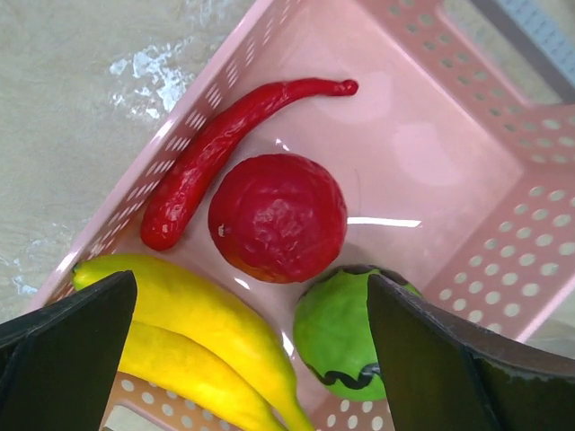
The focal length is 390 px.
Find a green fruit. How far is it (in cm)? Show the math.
Pixel: (337, 332)
Edges: (328, 388), (370, 266)
Size in pixels = √((370 − 328)² + (388 − 266)²) = 129 px
Real size ≈ 7.1 cm
Distance = focal length × real size ÷ size in pixels = 390 × 7.1 ÷ 129 = 21.5 cm
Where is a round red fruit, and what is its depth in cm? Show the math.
Pixel: (278, 215)
Edges: (207, 218), (347, 218)
Size in pixels = 347 − 207 = 140 px
Real size ≈ 7.4 cm
Distance = focal length × real size ÷ size in pixels = 390 × 7.4 ÷ 140 = 20.6 cm
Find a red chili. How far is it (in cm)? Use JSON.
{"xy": [216, 153], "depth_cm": 22.2}
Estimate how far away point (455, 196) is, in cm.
27.0
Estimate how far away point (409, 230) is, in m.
0.271
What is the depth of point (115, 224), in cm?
19.6
